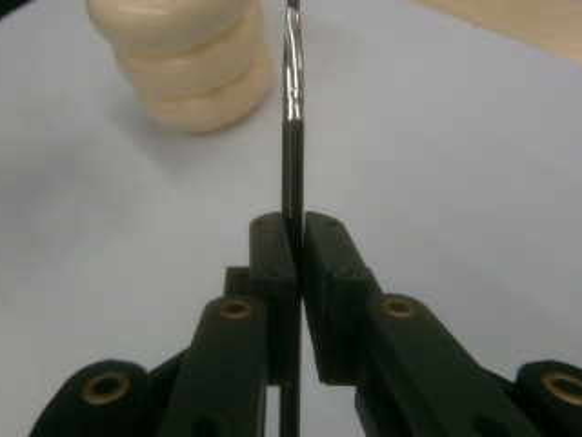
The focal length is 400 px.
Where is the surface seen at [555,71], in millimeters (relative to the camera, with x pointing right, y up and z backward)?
(171, 95, -271)

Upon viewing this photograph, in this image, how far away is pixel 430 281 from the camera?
8.29 inches

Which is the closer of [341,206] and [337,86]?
[341,206]

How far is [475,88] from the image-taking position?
0.27 m

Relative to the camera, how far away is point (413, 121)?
0.26m

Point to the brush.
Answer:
(293, 155)

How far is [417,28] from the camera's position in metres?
0.31

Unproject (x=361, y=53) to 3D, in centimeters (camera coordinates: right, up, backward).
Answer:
(5.2, 12.3, -30.0)

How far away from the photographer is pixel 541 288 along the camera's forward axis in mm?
203

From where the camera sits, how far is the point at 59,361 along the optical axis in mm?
207

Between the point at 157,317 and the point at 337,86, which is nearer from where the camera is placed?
the point at 157,317

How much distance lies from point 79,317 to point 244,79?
7.16 inches

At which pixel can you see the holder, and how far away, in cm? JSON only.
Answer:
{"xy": [184, 62], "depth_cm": 22.8}

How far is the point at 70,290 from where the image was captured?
22.7cm

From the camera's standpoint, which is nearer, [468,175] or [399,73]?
[468,175]

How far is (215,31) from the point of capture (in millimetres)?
223

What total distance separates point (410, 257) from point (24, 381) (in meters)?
0.22

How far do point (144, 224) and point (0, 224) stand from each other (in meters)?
0.11

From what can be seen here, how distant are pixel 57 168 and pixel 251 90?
0.15 m
